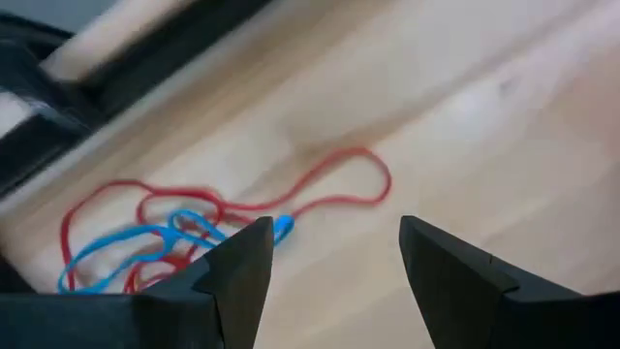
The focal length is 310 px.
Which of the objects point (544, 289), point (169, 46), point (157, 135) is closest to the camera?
point (544, 289)

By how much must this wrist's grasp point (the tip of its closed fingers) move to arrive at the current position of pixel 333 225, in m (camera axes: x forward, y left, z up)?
(0.086, -0.003, -0.011)

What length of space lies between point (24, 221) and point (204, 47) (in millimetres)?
158

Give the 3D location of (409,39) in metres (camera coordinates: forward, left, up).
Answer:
(0.174, -0.054, 0.077)

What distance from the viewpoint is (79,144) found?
18.4 cm

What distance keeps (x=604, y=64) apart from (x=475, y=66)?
75 mm

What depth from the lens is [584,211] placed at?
195mm

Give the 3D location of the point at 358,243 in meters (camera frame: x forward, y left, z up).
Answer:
(0.198, -0.030, -0.042)

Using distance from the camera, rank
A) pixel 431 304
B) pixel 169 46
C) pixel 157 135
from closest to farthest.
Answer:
pixel 431 304
pixel 169 46
pixel 157 135

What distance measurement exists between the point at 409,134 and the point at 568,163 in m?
0.10

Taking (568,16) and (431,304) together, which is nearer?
(431,304)

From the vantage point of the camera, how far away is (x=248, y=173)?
7.43 inches

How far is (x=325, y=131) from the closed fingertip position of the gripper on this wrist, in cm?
8.8

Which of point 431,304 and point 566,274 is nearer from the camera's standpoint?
point 431,304

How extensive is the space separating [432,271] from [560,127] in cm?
16.3

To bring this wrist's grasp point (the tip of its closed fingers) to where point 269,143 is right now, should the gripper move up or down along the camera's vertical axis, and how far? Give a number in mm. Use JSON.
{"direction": "up", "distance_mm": 39}

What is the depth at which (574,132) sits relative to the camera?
18.6cm

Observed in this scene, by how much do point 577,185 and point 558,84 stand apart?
6.4 centimetres

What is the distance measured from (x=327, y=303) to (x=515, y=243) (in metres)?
0.13

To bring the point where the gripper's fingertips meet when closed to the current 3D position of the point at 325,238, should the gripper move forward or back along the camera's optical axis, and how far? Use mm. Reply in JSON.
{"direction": "forward", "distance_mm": 88}

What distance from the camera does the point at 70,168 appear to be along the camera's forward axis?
187mm

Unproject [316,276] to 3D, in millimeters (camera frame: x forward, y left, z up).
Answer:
(202, -3, -64)

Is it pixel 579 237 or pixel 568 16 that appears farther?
pixel 579 237

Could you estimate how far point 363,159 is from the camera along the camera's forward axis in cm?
18.8

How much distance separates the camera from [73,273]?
0.20 meters

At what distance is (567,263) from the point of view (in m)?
0.20

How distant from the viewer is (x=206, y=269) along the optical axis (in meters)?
0.07
